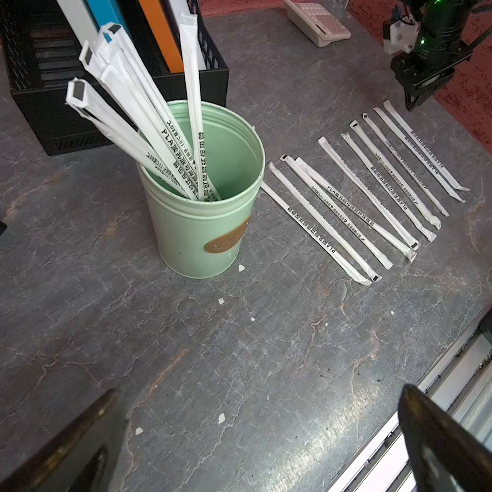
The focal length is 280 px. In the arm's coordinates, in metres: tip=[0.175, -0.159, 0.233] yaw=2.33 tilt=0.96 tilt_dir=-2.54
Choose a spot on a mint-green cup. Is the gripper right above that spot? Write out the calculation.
Mint-green cup: at (199, 229)
Where the gripper would land: (215, 396)
Offset right in the image ≈ -0.031 m
Offset up in the image ≈ 0.120 m
Image right, in the arm's axes = (cos(yaw), sin(yaw)) = (cos(2.33), sin(2.33)) = (-0.688, 0.725)
Image up, in the arm's axes = (-sin(yaw), cos(yaw)) = (-0.725, -0.688)
Move = offset right · image right + offset up · image up = -0.031 · (-0.688, 0.725) + 0.120 · (-0.725, -0.688) = (-0.066, -0.105) m
Target = tip + move = (0.175, -0.159) + (-0.066, -0.105) = (0.109, -0.264) m
Length of the move = √((-0.066)² + (-0.105)²) = 0.124 m
Lined up (within 0.02 m)? 0.124 ≥ 0.02, so no
